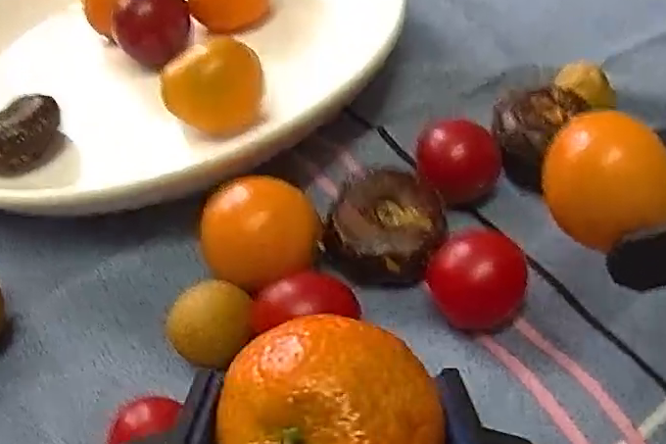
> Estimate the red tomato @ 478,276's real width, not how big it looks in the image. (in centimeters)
3.0cm.
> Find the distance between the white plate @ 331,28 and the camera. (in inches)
11.4in.
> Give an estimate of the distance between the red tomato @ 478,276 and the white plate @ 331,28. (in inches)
6.7in.
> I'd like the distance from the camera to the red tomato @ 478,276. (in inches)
6.7in.
